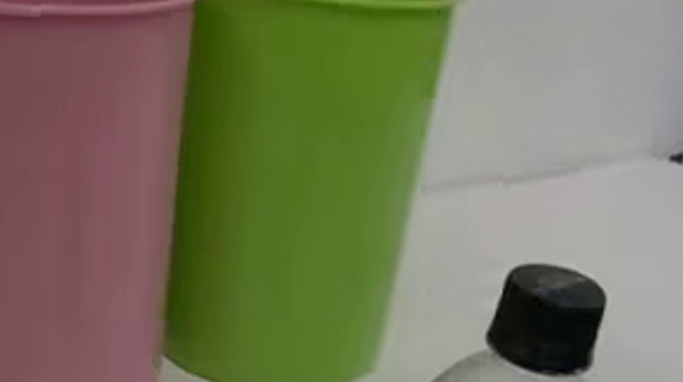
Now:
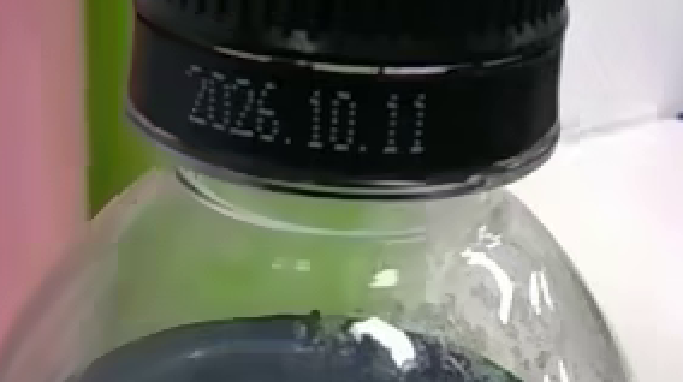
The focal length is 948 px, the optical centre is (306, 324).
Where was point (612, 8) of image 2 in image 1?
[612, 61]
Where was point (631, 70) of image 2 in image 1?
[627, 114]
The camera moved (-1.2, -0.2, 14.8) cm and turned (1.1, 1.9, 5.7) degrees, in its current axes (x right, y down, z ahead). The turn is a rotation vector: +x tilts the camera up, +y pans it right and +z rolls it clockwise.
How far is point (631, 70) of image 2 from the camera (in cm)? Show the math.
Same point in image 1: (627, 114)
Lens distortion: small
Corrected for the turn = (627, 114) rotated by (-1.1, -1.9, -5.7) degrees = (570, 106)
Disparity in x = 570 - 631 = -61 px
Pixels from centre = 570 - 306 = 264 px
Depth = (focal length · move right - pixels from centre · move ahead) / disparity = (948 · (-1.2) - 264 · 14.8) / (-61) = (-1137.6 - 3907.2) / (-61) = -5044.8 / (-61) = 82.7 cm
